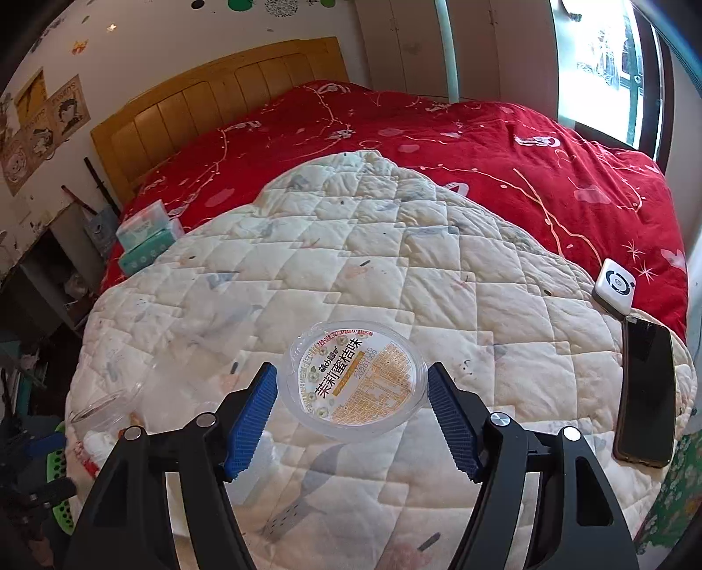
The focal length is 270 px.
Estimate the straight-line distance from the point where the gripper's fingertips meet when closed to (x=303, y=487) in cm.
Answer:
9.6

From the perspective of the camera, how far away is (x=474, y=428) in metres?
0.07

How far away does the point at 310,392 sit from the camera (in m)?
0.12

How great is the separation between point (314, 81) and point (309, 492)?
1865mm

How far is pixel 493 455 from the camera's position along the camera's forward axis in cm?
6.1

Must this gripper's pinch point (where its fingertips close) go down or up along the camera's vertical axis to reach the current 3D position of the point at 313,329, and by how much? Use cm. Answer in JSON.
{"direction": "up", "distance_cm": 2.1}

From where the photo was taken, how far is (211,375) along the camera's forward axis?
236 mm

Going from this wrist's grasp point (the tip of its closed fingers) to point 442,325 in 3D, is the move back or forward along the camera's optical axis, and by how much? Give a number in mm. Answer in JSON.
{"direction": "forward", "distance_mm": 104}

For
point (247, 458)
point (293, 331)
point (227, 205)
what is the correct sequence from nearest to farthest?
point (247, 458), point (293, 331), point (227, 205)

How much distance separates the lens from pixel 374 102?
1.06 metres

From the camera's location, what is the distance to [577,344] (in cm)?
18.1

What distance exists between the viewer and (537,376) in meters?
0.17

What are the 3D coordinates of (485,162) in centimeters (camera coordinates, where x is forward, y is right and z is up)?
(48.2, 29.4, 29.8)

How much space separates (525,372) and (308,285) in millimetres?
234

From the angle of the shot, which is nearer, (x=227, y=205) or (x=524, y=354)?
(x=524, y=354)

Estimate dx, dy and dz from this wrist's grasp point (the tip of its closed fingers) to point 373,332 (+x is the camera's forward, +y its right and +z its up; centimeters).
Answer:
(0.6, 1.0, 1.9)

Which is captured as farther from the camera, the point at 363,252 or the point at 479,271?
the point at 363,252

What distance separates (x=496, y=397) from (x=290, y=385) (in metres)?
0.15

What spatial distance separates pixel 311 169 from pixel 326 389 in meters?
0.50

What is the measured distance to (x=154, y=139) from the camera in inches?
41.90

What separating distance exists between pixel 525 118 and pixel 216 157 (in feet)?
4.24

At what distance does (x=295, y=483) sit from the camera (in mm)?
150

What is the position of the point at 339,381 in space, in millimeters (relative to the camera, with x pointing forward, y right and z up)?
(120, -5, -38)

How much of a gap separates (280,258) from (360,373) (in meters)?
0.26

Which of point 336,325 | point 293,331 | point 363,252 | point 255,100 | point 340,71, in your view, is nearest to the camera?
point 336,325

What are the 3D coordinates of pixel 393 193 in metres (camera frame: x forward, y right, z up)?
(0.432, 0.073, 0.180)

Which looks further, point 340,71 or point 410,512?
point 340,71
